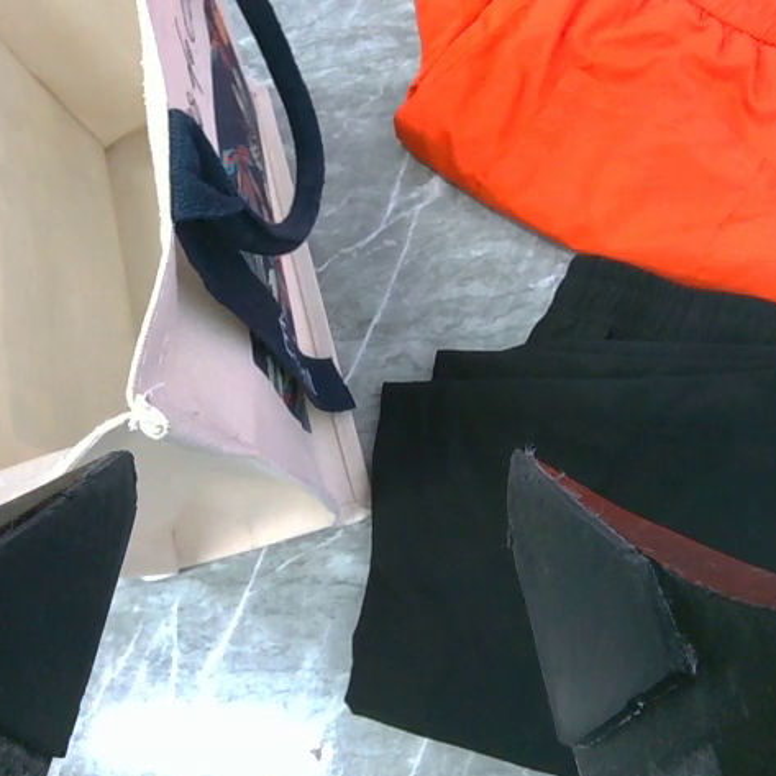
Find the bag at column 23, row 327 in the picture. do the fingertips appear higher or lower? lower
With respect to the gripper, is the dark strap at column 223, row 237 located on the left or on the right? left
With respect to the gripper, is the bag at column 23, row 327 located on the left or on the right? left
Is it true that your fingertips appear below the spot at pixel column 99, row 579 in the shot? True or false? false
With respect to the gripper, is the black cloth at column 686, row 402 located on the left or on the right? right
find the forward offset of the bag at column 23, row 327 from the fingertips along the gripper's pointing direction 137 mm
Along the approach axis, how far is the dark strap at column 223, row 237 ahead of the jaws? 82 mm
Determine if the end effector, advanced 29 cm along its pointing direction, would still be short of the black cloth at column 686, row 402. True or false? false
